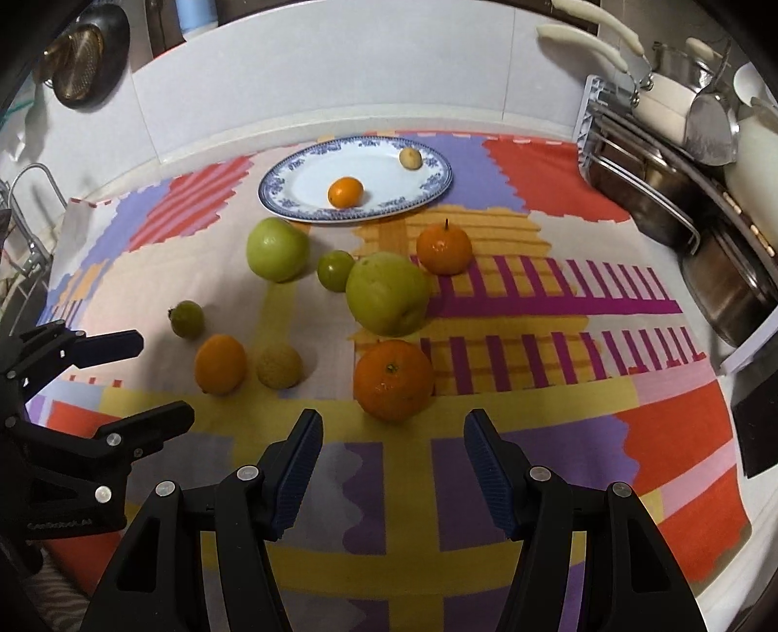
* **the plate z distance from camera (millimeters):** 320
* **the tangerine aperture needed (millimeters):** 41
